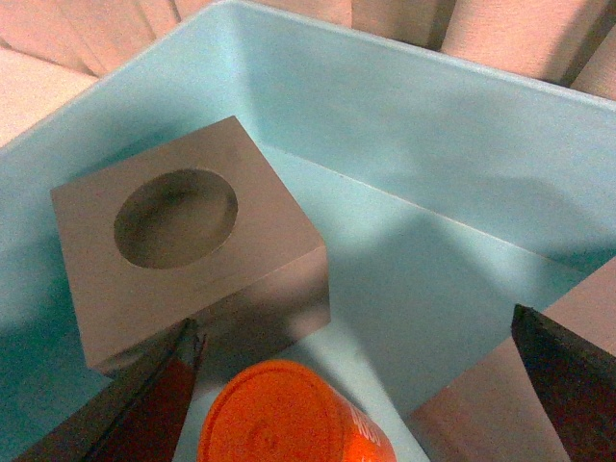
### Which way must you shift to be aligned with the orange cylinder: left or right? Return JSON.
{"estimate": "left"}

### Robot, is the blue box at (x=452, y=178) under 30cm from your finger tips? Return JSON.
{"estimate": true}

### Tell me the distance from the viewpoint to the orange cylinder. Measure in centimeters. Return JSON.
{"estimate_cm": 10.3}

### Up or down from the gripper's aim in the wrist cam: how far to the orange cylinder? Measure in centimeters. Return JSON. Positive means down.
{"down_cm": 2.3}

